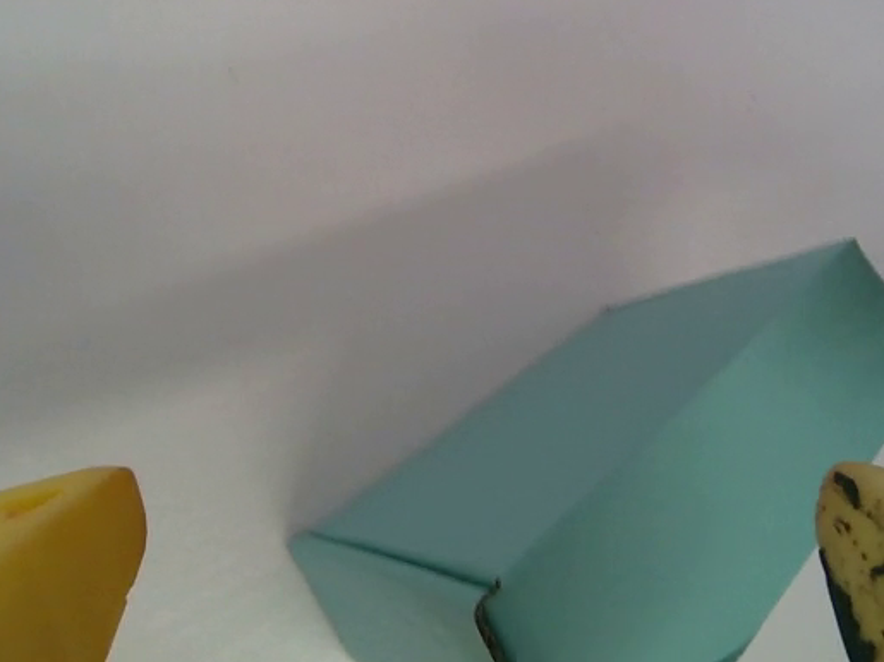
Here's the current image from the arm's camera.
Input: Locate the paper box and estimate the distance from the camera (meters). Not visible? Then just say "can't see it".
Output: column 666, row 475, 0.130 m
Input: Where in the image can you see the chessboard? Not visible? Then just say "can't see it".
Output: can't see it
